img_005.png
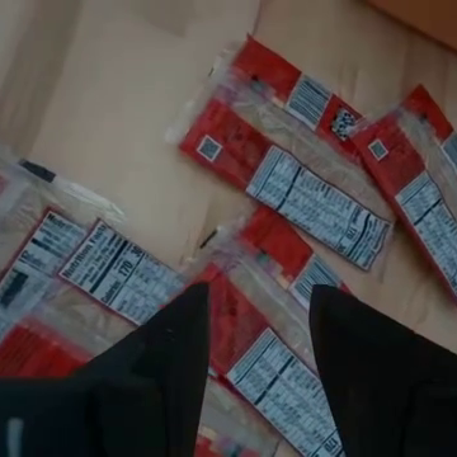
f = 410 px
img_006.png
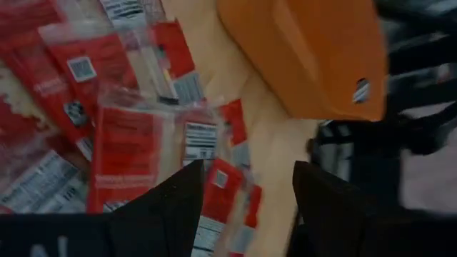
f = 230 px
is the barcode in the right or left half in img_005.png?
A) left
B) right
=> B
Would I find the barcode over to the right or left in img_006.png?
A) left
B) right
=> A
